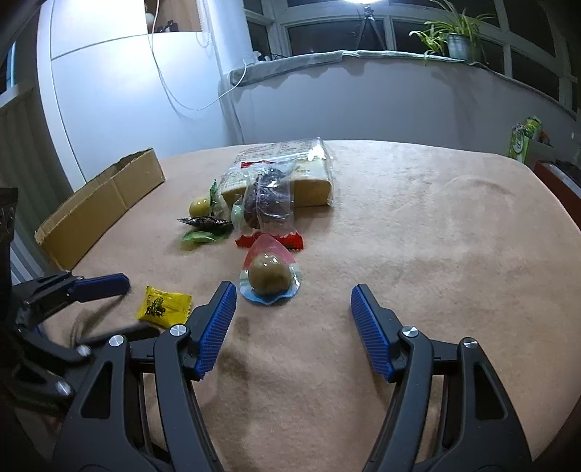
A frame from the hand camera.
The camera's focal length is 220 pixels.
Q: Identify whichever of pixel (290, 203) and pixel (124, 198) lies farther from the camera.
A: pixel (124, 198)
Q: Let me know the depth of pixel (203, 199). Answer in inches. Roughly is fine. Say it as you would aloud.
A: nine inches
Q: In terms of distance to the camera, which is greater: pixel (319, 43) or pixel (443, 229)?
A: pixel (319, 43)
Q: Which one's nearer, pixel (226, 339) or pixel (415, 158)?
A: pixel (226, 339)
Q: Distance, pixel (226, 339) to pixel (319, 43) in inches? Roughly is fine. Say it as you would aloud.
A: sixty-four inches
